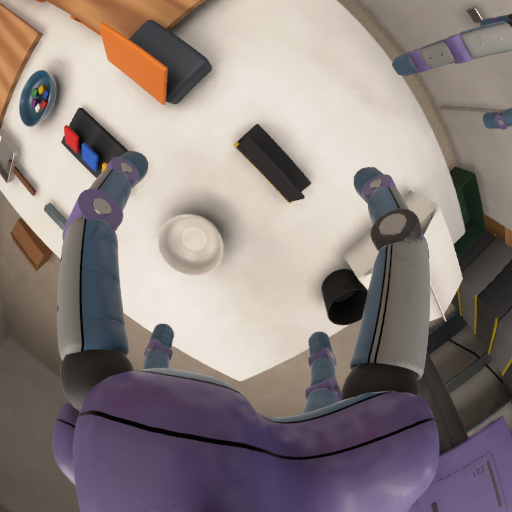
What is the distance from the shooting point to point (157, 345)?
17.4 cm

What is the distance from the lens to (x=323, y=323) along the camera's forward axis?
0.49m

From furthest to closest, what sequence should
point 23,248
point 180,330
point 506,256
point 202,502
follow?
point 23,248 > point 506,256 > point 180,330 > point 202,502

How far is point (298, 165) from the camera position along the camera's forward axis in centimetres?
31.6

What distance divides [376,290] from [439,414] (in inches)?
27.17

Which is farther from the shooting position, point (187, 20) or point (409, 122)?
point (409, 122)

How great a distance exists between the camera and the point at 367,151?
0.983ft

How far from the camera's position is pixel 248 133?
0.28 m

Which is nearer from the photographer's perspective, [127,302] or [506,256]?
[127,302]

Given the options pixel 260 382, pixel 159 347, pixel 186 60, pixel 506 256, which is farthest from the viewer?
pixel 260 382

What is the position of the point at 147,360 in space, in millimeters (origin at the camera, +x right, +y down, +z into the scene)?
(-89, 86, 157)

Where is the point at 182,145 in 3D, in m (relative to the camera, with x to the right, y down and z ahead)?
(-0.110, -0.165, 0.297)

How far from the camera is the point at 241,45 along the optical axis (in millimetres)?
220

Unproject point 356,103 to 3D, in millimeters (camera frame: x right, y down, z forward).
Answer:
(152, -230, 262)

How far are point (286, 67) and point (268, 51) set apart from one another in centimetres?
3.6

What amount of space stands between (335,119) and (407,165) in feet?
0.50

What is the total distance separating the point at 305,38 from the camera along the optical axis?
211 millimetres

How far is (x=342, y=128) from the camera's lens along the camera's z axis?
0.931ft

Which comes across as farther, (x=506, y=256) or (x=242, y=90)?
(x=506, y=256)

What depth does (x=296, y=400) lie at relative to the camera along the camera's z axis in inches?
88.82

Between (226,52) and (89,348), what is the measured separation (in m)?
0.36

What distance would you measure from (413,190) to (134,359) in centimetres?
240.6

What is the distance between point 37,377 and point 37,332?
135.6 centimetres
